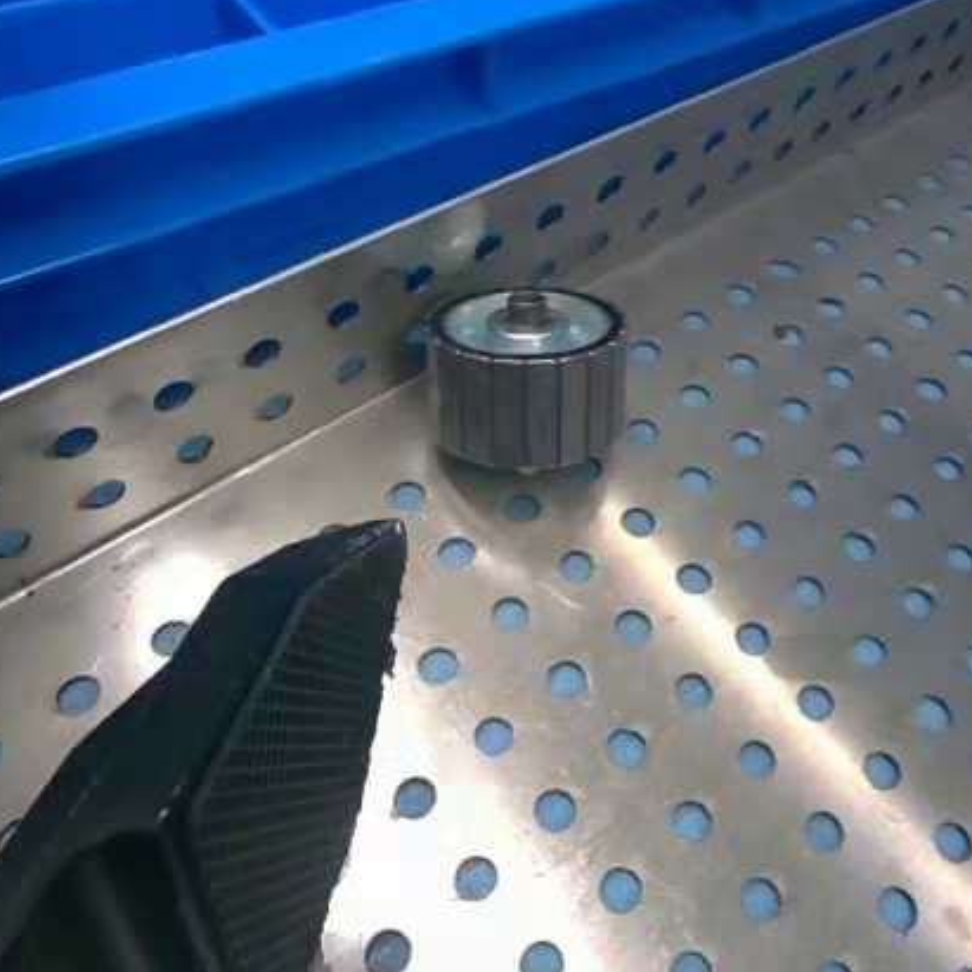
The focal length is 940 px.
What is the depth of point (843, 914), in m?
0.154
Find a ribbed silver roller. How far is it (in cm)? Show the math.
Position in the image: (545, 422)
Edge pixels: (431, 379), (623, 379)
Span in the image = 623 - 431 = 192 px
Physical span ≈ 3.6 cm
Distance = focal length * physical span / span in the image = 940 * 3.6 / 192 = 17.6 cm
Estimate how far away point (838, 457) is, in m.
0.211
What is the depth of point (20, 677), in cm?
15.5
